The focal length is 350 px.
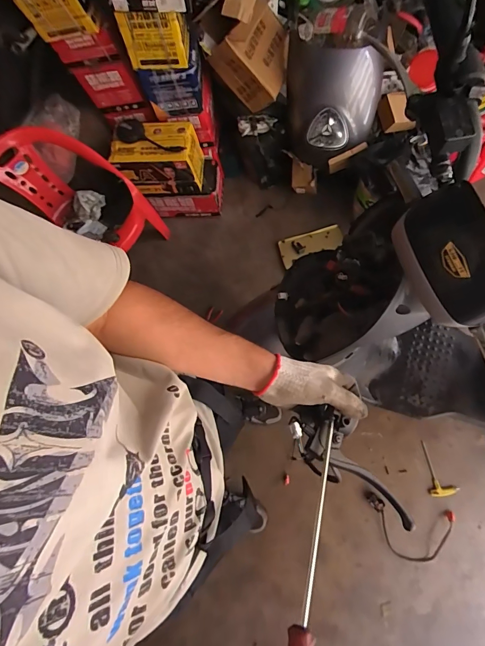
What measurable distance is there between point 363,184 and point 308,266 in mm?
666

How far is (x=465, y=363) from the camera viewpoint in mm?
1090

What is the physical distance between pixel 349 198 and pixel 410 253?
1.268m

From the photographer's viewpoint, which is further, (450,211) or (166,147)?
(166,147)

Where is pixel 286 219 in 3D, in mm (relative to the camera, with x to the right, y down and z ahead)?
(225, -515, 1683)

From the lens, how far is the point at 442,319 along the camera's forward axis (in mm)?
471

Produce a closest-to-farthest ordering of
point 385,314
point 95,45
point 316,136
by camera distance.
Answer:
1. point 385,314
2. point 95,45
3. point 316,136

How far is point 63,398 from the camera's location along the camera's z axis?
0.749ft

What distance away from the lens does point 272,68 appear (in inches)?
54.56

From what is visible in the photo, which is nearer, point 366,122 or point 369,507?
point 369,507

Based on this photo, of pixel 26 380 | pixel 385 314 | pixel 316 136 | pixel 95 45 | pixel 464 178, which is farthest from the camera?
pixel 316 136

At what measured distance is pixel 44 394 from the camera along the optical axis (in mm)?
220

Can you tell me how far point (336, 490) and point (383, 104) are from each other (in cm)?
165.0

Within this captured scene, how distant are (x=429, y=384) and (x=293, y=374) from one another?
87.3cm

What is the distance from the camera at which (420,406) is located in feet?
3.565

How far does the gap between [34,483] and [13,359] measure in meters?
0.068

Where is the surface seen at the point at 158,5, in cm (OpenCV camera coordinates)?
(-23.5, -91.8, 98.3)

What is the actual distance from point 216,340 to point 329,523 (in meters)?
1.200

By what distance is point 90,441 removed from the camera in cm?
23.2

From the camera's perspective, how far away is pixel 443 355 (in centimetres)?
112.2

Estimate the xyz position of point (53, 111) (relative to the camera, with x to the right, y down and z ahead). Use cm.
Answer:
(-76.1, -87.5, 146.9)

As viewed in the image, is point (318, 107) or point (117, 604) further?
point (318, 107)

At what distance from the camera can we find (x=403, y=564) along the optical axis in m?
1.237
